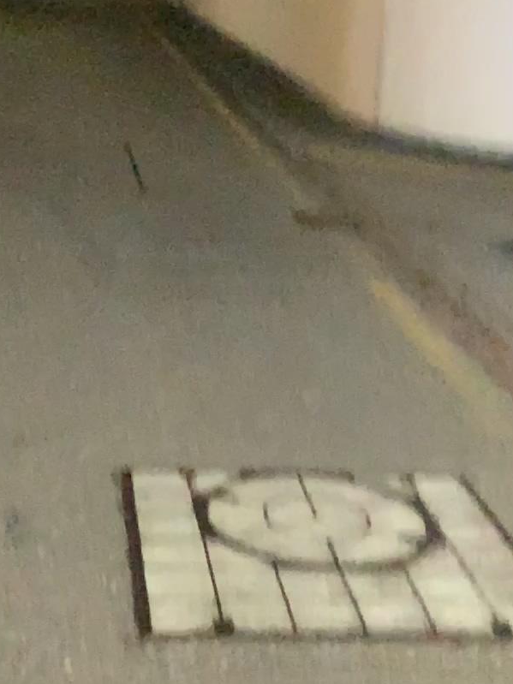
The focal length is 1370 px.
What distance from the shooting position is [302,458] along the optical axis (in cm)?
453

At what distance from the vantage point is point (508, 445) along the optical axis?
4772 millimetres

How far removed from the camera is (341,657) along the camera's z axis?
3244 millimetres

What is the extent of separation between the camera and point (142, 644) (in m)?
3.24
